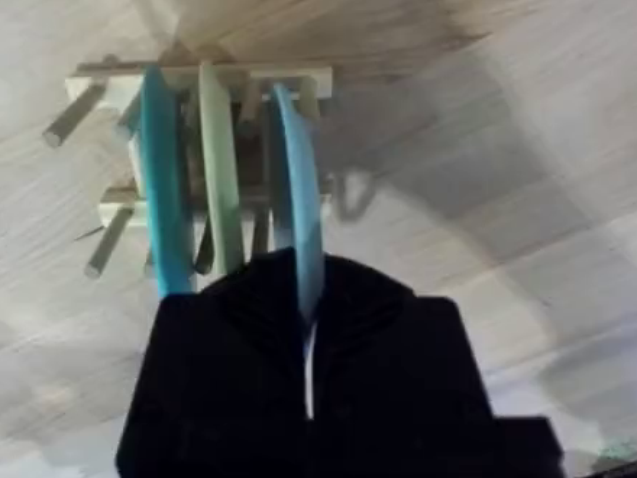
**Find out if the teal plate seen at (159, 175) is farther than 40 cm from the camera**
No.

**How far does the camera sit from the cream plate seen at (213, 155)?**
Around 20.2 cm.

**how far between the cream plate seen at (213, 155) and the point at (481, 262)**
About 19.7 cm, straight-line.

